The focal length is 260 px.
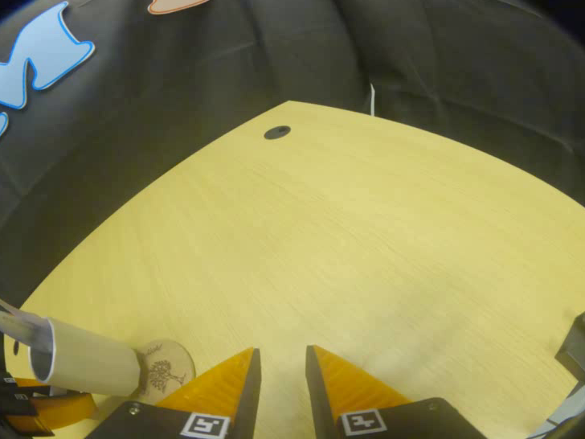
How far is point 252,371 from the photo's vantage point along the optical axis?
0.350 ft

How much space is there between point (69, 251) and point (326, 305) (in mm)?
563

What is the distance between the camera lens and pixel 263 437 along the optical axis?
141 mm

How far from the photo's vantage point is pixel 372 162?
0.341 m

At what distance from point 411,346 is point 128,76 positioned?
0.601 meters

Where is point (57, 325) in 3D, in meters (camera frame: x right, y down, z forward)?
(-0.191, 0.088, 0.132)

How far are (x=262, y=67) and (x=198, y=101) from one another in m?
0.171

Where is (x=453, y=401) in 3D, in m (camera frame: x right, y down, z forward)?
(0.128, 0.145, 0.124)

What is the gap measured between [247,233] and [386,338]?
0.656 ft

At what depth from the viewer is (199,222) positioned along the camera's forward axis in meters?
0.348

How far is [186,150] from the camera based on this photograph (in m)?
0.514

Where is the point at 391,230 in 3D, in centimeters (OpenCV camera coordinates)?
(10.1, 0.9, 25.6)

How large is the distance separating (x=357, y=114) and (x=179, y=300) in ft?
1.495

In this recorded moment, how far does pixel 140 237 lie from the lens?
367 millimetres

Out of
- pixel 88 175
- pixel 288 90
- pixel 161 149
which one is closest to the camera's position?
pixel 88 175

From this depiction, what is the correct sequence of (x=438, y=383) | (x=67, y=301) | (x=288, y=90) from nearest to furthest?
1. (x=438, y=383)
2. (x=67, y=301)
3. (x=288, y=90)

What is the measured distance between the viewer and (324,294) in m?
0.226

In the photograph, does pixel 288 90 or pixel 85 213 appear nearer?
pixel 85 213

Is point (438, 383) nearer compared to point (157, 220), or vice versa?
point (438, 383)

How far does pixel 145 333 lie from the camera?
0.243m

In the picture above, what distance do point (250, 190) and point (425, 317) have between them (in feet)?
0.924

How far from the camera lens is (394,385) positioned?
151 mm

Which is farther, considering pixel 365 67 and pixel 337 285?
pixel 365 67
